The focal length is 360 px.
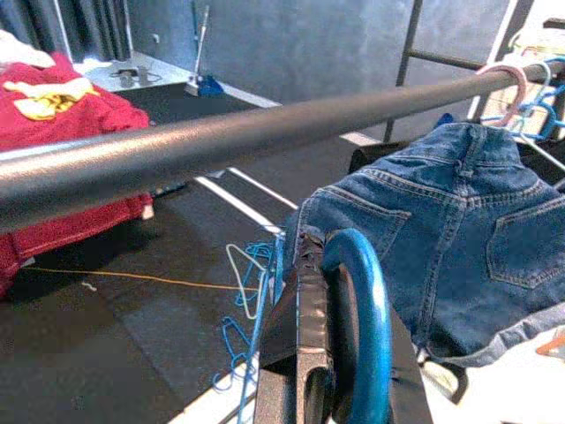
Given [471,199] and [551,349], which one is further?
[551,349]

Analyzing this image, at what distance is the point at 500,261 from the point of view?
0.424 m

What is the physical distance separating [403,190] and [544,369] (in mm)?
1052

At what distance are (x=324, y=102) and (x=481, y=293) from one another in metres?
0.388

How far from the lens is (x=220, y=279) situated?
1.176 meters

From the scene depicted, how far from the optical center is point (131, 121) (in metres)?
1.148

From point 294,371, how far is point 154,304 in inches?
44.62

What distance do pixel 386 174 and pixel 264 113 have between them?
10.05 inches

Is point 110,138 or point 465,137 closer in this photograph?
point 110,138

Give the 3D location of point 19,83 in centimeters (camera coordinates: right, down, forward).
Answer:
(-86.2, -41.4, 114.6)

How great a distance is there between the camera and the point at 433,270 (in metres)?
0.414

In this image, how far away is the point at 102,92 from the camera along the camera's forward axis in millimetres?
1285

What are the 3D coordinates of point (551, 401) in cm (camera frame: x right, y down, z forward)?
(72.9, 52.2, 97.2)

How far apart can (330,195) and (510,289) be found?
267 mm

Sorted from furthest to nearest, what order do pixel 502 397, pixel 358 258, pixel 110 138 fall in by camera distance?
1. pixel 502 397
2. pixel 110 138
3. pixel 358 258

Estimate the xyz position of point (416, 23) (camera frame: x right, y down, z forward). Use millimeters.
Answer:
(264, -380, 715)

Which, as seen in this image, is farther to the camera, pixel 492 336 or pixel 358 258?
pixel 492 336

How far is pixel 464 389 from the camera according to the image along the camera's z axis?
0.898m

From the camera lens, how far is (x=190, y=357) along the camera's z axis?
0.964 metres

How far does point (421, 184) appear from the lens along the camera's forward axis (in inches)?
14.41

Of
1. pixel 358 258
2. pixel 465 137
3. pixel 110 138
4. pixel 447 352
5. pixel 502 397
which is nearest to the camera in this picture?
pixel 358 258

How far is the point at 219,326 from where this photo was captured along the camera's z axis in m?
1.042

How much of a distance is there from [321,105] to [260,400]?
0.420 feet
